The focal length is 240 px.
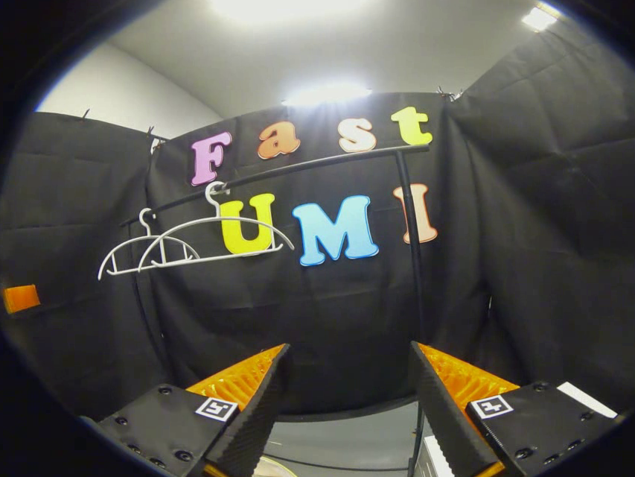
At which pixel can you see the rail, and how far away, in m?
(318, 163), 0.405 m

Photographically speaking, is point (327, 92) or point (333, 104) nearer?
point (333, 104)

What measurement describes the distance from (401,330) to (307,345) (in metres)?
0.460

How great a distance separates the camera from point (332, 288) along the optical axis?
103.1 centimetres

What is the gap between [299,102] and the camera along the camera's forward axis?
1.094 m

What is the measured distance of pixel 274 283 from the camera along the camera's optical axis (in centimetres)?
106.4

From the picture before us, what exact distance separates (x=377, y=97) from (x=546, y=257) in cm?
115.8

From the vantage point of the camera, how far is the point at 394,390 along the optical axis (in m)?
1.023

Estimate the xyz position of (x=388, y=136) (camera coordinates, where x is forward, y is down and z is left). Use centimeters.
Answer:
(101.0, -55.7, -32.1)

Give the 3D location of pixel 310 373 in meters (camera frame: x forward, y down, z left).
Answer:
(1.049, 0.785, 0.059)

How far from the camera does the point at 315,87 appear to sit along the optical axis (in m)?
2.278

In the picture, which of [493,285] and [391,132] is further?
[391,132]

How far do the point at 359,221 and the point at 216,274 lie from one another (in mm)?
735

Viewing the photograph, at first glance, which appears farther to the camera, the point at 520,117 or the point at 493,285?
the point at 493,285

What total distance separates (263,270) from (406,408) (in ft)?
3.827

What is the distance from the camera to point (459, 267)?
926 mm

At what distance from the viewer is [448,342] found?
92.0 cm

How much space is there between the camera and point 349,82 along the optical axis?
2.211 metres
